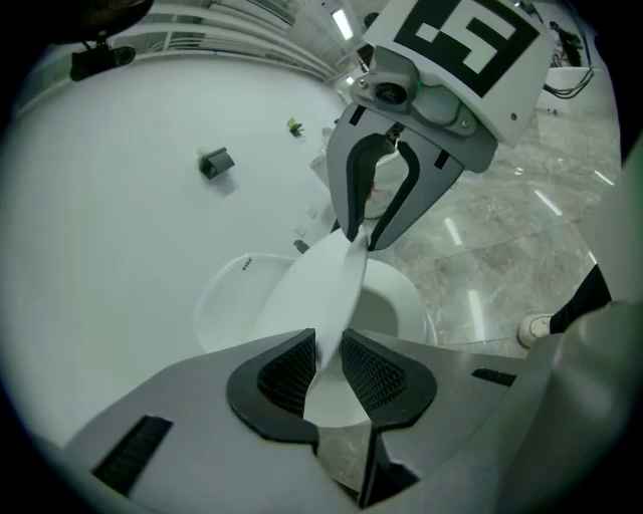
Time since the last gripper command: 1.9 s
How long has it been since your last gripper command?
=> It has been 1.9 s since the last gripper command.
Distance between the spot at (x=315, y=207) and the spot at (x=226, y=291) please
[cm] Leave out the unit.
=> 112.4
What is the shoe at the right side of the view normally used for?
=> Wearing on a foot
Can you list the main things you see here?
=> I see two grey grippers with a thin white object between them, a white table, a small dark grey block, a small green item, a shiny tiled floor and a person's shoe.
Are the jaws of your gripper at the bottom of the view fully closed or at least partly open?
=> They are partly open, with a gap between the two black pads.
